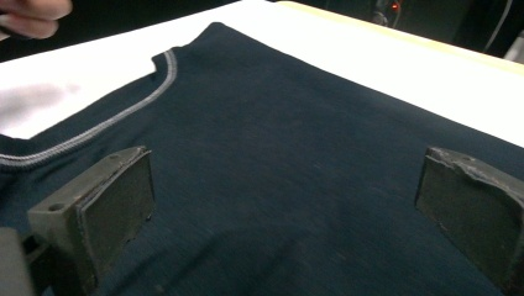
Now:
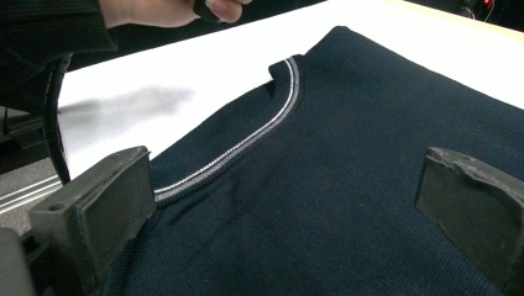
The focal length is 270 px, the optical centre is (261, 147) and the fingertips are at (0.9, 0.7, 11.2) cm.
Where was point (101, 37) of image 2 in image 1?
out of view
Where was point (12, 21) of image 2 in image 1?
out of view
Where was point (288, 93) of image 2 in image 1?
[165, 78]
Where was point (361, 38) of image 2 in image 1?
[232, 32]
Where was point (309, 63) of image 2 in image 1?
[185, 53]
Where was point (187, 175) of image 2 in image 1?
[57, 144]
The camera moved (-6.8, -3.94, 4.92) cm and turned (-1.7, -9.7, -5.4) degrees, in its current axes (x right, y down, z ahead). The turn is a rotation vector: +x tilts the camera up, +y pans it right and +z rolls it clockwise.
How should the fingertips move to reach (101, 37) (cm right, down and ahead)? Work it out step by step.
Same point in image 1: out of view, so can't triangulate
Depth ≈ 18.5 cm
Right of the camera ≈ -11.1 cm
Down from the camera ≈ -7.7 cm
From the fingertips = (right, down, depth) - fingertips = (-11.1, -7.7, 18.5) - (0.9, 0.7, 11.2) = (-12.0, -8.4, 7.3) cm
If I closed now, would that point be between the fingertips? no
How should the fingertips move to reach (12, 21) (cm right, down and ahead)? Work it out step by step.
Same point in image 1: out of view, so can't triangulate
Depth ≈ 15.9 cm
Right of the camera = (x - centre x) × depth / focal length = (12 - 261) × 15.9 / 270 = -14.7 cm
Down from the camera = (y - centre y) × depth / focal length = (21 - 147) × 15.9 / 270 = -7.4 cm
From the fingertips = (right, down, depth) - fingertips = (-14.7, -7.4, 15.9) - (0.9, 0.7, 11.2) = (-15.6, -8.1, 4.7) cm
If I closed now, would that point be between the fingertips? no
